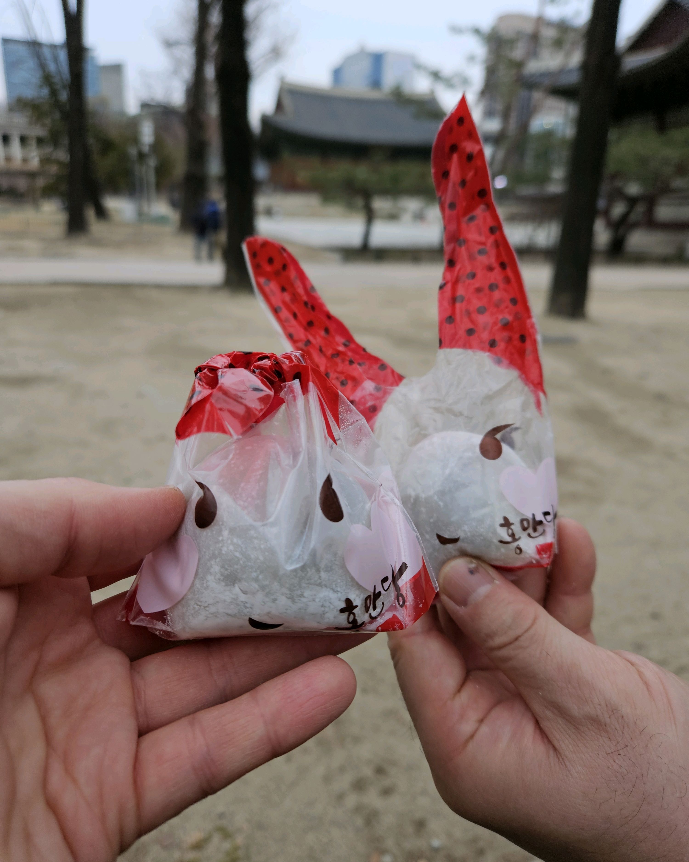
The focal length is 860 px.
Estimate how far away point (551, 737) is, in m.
0.233
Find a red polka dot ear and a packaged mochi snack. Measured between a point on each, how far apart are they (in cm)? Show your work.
Red polka dot ear: at (478, 259), depth ≈ 28.1 cm
Packaged mochi snack: at (468, 384), depth ≈ 27.2 cm
Gap in the image plane ≈ 4.1 cm
Depth gap = 28.1 - 27.2 = 0.9 cm
Distance = √(gap in the image plane² + depth gap²) = √(4.1² + 0.9²) = 4.2 cm
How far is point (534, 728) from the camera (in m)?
0.238
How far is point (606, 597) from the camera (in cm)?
42.1
